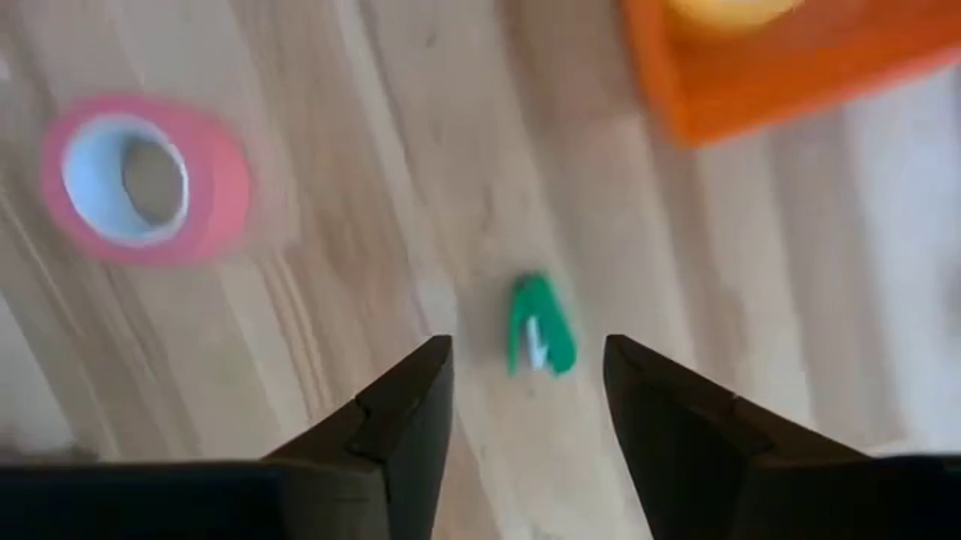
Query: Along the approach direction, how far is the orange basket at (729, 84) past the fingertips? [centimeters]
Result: 5.3 centimeters more.
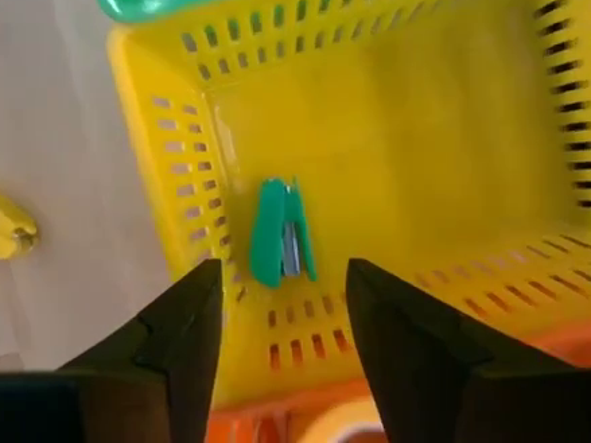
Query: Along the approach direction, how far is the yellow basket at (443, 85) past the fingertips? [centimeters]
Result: 7.6 centimeters more.
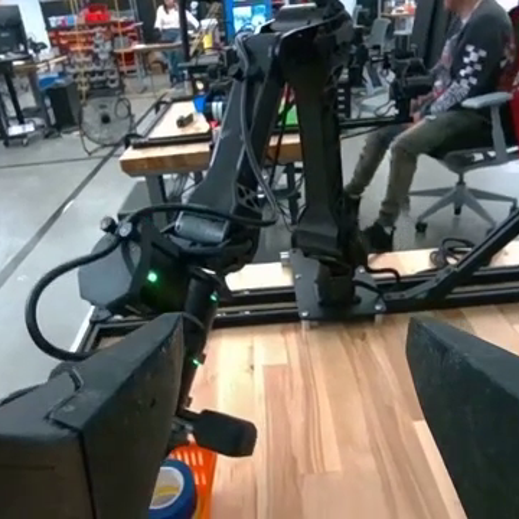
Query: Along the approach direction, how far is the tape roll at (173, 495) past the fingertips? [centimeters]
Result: 22.5 centimeters more.
